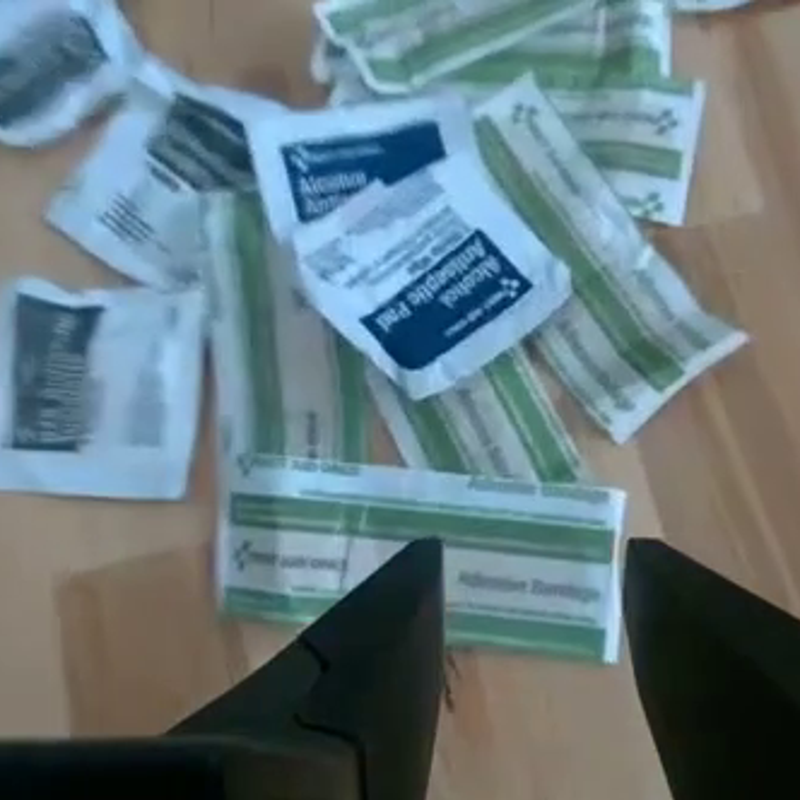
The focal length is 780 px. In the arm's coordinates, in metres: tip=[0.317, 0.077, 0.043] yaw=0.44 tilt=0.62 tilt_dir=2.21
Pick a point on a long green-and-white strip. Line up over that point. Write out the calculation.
Long green-and-white strip: pixel (524, 574)
Going straight down, the gripper lands at: (559, 586)
Offset right in the picture: about -0.006 m
Offset up in the picture: about 0.003 m
Picture right, in the arm's axes = (cos(yaw), sin(yaw)) = (cos(0.44), sin(0.44)) = (0.905, 0.426)
Picture up, in the arm's axes = (-sin(yaw), cos(yaw)) = (-0.426, 0.905)
Move = offset right * picture right + offset up * picture up = -0.006 * (0.905, 0.426) + 0.003 * (-0.426, 0.905) = (-0.007, 0.000) m
New position = tip + move = (0.317, 0.077) + (-0.007, 0.000) = (0.310, 0.077) m
Distance to move = sqrt((-0.007)^2 + 0.000^2) = 0.007 m
Already lined up (within 0.02 m)? 0.007 < 0.02, so yes
